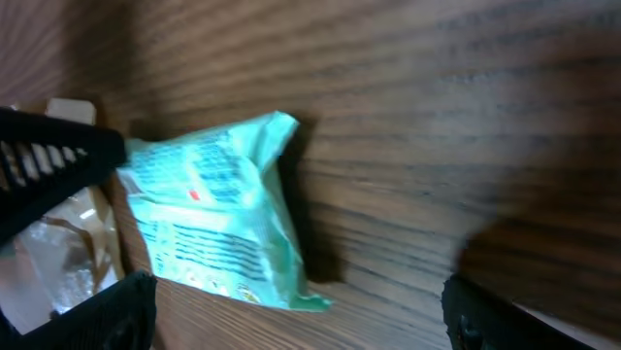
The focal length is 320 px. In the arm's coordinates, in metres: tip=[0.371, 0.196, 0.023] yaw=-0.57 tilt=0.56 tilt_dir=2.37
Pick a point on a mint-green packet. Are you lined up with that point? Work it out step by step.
Mint-green packet: at (201, 180)
Going straight down, the gripper lands at: (350, 244)
Gap right in the image ≈ -0.051 m
Gap up in the image ≈ 0.023 m
Image right, in the arm's axes = (cos(yaw), sin(yaw)) = (cos(-0.57), sin(-0.57)) = (0.842, -0.540)
Image up, in the arm's axes = (-sin(yaw), cos(yaw)) = (0.540, 0.842)
Move = gap right * image right + gap up * image up = -0.051 * (0.842, -0.540) + 0.023 * (0.540, 0.842) = (-0.031, 0.047) m
Target = tip + move = (0.371, 0.196) + (-0.031, 0.047) = (0.340, 0.243) m
Length of the move = sqrt((-0.031)^2 + 0.047^2) = 0.056 m
Lined up (within 0.02 m)? 0.056 >= 0.02, so no
